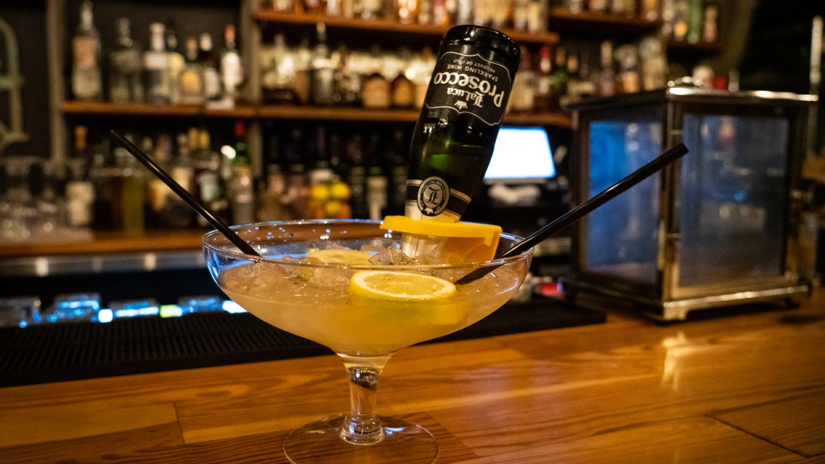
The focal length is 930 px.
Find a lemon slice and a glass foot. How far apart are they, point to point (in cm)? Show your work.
Lemon slice: at (400, 286), depth ~ 45.2 cm
Glass foot: at (345, 451), depth ~ 49.9 cm
Offset in the image plane ~ 9.7 cm
Depth offset = 49.9 - 45.2 = 4.7 cm
Distance = sqrt(offset in the image plane**2 + depth offset**2) = sqrt(9.7**2 + 4.7**2) = 10.8 cm
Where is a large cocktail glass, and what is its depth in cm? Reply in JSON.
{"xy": [352, 321], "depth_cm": 46.7}
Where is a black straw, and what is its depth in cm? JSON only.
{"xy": [582, 210], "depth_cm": 49.3}
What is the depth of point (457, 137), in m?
0.529
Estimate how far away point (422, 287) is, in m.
0.457
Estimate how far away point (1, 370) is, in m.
0.587
